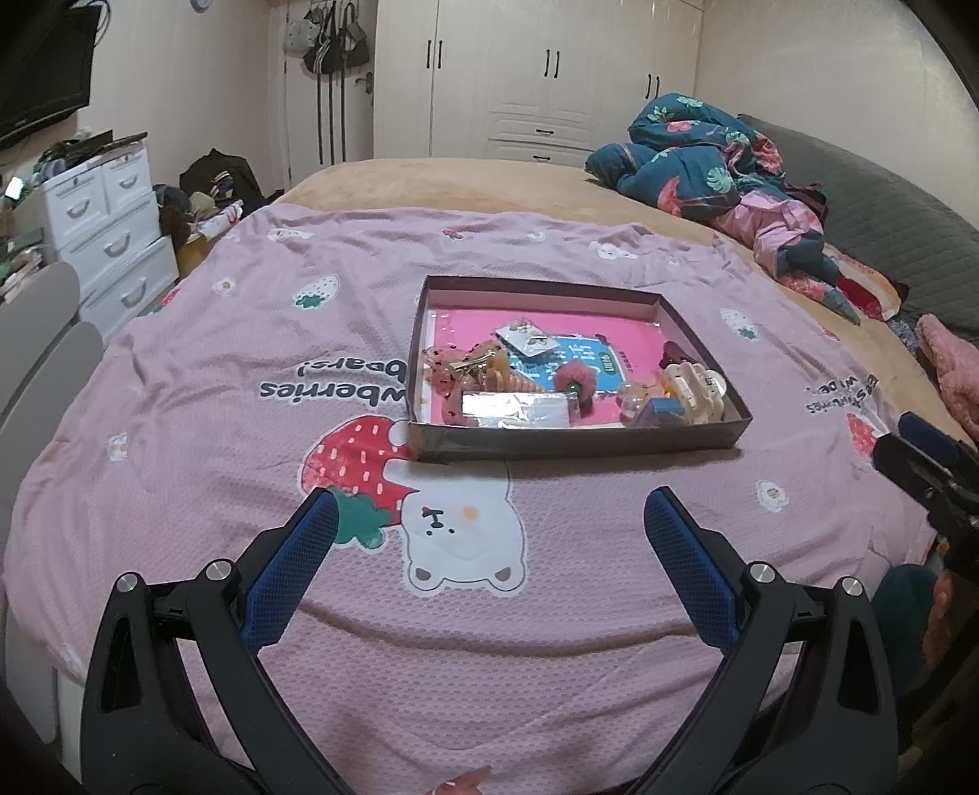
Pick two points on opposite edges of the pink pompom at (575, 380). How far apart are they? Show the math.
Actual size ≈ 3.9 cm
Edge pixels: (560, 366), (593, 397)
Size in the image = √((593 - 560)² + (397 - 366)²) = 45 px
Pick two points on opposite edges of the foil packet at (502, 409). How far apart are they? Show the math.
Actual size ≈ 8.3 cm
Edge pixels: (462, 409), (569, 411)
Size in the image = √((569 - 462)² + (411 - 409)²) = 107 px
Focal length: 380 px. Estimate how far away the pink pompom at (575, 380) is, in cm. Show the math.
Distance from the camera = focal length × actual size / size in the image = 380 × 3.9 / 45 = 32.9 cm
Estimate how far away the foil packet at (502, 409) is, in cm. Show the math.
Distance from the camera = focal length × actual size / size in the image = 380 × 8.3 / 107 = 29.5 cm
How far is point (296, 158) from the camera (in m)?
2.498
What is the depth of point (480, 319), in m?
0.419
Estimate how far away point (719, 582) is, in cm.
6.5
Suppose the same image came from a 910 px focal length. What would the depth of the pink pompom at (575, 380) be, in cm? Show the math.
Distance from the camera = focal length × actual size / size in the image = 910 × 3.9 / 45 = 78.9 cm
